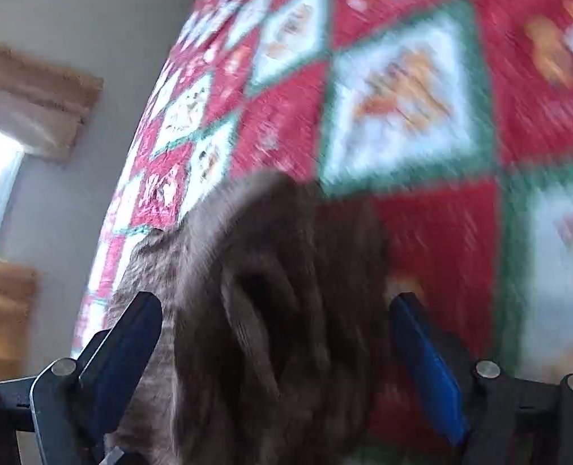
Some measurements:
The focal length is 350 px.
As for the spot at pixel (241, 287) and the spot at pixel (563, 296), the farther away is the spot at pixel (241, 287).
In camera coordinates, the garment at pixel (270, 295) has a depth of 11.6 cm.
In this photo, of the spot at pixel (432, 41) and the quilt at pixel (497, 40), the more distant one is the spot at pixel (432, 41).
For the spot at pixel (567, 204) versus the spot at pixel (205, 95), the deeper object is the spot at pixel (205, 95).
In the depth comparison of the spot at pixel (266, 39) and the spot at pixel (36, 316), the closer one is the spot at pixel (266, 39).
